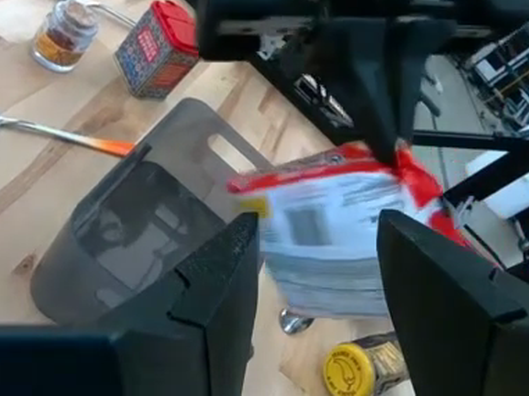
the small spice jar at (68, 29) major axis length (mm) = 66
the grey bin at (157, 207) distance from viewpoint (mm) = 399
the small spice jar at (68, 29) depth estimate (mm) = 384
